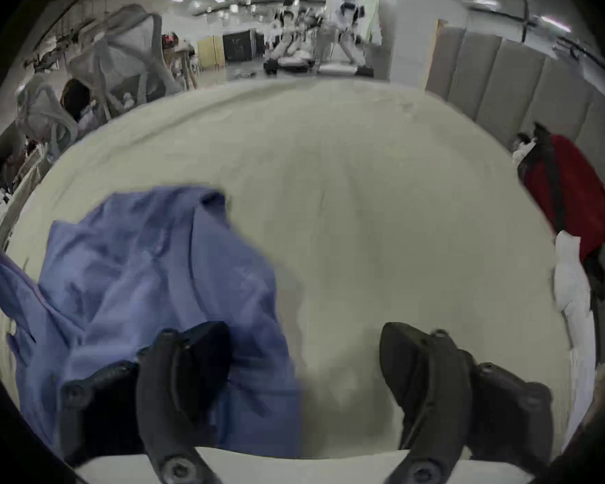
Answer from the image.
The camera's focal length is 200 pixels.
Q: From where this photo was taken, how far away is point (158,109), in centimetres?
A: 40.7 centimetres.
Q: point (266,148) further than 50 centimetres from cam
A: No.
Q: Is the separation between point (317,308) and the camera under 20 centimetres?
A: Yes.
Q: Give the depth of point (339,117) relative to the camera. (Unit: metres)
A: 0.290 metres.
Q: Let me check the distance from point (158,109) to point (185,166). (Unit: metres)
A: 0.473 metres.
